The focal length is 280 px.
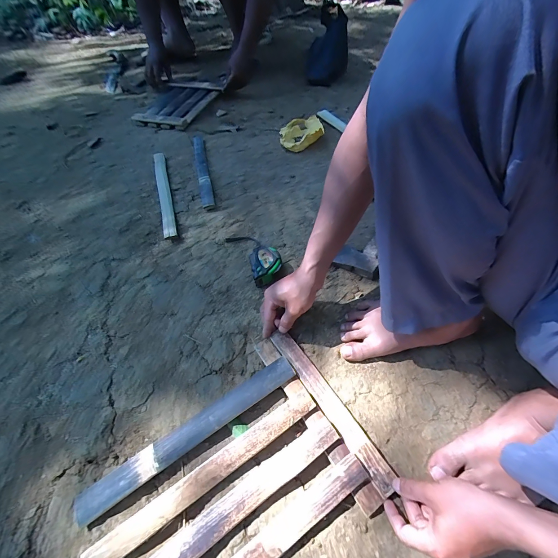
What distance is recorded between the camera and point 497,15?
0.529 feet

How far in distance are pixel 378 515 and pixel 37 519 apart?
46.8 centimetres

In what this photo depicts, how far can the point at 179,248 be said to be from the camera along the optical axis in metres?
0.66

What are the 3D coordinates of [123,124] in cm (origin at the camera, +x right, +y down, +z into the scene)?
(-55.8, -55.5, 101.3)

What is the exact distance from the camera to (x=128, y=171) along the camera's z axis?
2.747ft

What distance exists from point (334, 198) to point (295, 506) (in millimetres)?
428

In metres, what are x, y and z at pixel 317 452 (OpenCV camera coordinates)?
(0.056, 0.249, 0.404)

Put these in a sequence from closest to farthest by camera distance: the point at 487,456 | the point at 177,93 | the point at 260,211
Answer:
the point at 487,456 → the point at 260,211 → the point at 177,93

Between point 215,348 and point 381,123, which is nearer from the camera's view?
point 381,123

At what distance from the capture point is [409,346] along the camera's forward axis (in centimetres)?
47.8

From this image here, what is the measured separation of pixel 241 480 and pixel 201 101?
1.19 meters

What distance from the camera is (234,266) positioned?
0.62 m

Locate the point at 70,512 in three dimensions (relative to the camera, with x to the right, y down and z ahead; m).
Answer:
(-0.286, 0.321, 0.387)

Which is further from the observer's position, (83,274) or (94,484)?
(83,274)

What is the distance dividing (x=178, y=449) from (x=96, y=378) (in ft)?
0.68

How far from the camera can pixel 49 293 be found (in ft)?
1.96

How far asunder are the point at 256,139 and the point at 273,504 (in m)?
0.93

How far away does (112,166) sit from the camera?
0.86 metres

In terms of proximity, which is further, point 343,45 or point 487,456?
point 343,45

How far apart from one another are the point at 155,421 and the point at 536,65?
575 millimetres

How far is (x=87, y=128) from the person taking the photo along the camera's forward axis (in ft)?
3.38

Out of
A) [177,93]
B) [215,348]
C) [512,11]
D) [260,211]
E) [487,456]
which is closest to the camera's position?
[512,11]

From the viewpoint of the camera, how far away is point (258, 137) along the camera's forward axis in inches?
36.21
